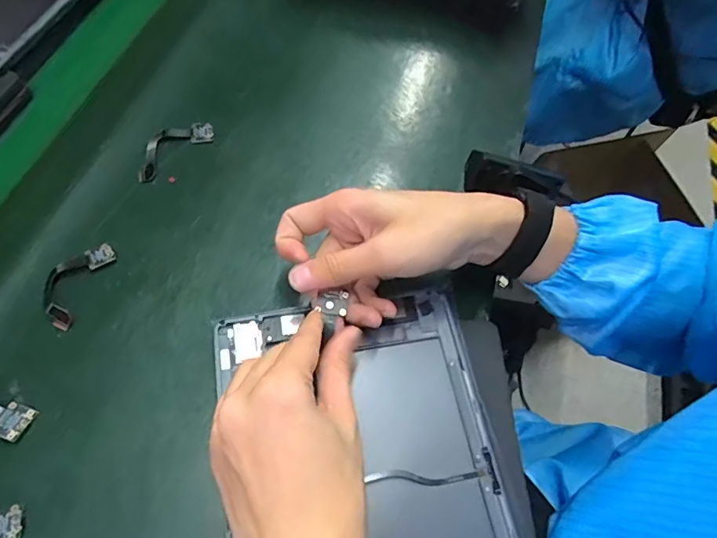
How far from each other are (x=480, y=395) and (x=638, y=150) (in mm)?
933

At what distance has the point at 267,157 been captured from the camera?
1.433 ft

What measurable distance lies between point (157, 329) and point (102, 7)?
0.360 meters

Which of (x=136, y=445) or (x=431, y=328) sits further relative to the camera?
(x=431, y=328)

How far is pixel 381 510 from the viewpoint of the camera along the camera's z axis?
292 millimetres

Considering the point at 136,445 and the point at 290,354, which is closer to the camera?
the point at 290,354

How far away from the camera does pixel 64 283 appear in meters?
0.352

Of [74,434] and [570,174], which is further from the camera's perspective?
[570,174]

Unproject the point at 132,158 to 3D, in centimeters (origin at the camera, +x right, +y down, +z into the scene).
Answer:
(-19.6, -9.5, 41.5)

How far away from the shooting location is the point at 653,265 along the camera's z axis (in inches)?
12.63

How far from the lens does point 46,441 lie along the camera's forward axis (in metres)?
0.305

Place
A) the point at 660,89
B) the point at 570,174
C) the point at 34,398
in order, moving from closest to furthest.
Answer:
the point at 34,398 < the point at 660,89 < the point at 570,174

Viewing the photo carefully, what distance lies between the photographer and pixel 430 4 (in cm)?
51.5

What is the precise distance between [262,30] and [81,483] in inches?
17.91

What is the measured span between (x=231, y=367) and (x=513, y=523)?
203 millimetres

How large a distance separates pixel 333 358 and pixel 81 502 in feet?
0.570

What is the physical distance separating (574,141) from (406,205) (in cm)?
77.6

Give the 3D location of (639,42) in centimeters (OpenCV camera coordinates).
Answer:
(42.3, -34.1, 72.3)

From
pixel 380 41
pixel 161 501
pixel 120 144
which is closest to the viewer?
pixel 161 501

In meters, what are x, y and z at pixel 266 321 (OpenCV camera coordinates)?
(-0.065, 0.038, 0.341)

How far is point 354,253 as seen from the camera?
0.300 m

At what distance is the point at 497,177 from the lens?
353 millimetres

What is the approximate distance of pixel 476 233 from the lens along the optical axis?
1.007ft
